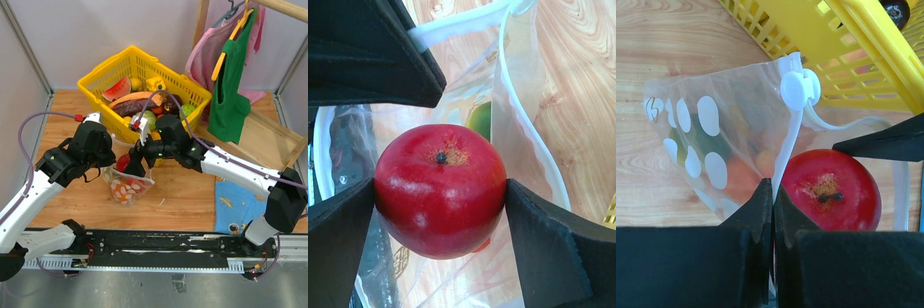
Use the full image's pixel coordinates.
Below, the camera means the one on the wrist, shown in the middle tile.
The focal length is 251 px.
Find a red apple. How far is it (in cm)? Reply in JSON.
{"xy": [440, 189], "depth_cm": 11.7}
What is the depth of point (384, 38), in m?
0.10
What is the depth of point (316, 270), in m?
0.08
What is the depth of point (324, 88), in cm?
11.4
